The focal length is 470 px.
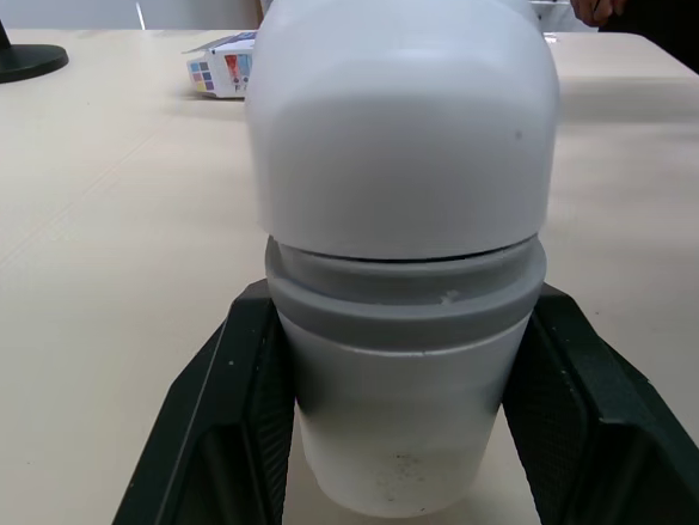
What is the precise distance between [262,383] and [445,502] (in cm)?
5.2

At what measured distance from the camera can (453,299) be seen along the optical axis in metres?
0.060

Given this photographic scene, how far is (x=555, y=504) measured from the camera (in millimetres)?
67

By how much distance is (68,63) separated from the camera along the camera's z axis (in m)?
0.446

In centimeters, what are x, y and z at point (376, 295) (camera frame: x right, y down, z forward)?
(0.4, 0.4, 6.0)

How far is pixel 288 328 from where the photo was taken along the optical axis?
2.78 inches

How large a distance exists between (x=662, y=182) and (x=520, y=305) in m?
0.218

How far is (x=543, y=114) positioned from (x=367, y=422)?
0.051 metres

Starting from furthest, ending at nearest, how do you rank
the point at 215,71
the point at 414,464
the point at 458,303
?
the point at 215,71
the point at 414,464
the point at 458,303

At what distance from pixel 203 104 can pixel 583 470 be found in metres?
0.337

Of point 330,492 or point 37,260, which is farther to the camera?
point 37,260

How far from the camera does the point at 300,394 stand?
0.081 m

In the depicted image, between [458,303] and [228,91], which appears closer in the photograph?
[458,303]

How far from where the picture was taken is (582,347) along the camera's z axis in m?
0.065

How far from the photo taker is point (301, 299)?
0.210 feet

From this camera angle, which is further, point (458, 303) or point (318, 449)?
point (318, 449)

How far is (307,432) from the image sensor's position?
0.088m

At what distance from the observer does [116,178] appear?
25.0 cm

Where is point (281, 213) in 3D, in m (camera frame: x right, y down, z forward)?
(-0.009, -0.006, 0.061)

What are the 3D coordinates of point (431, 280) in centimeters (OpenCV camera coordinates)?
(1.0, 0.2, 5.9)

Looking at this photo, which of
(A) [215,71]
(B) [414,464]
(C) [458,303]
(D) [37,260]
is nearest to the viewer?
(C) [458,303]

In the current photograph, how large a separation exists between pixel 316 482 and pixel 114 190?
20.0 cm

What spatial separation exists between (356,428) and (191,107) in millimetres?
312
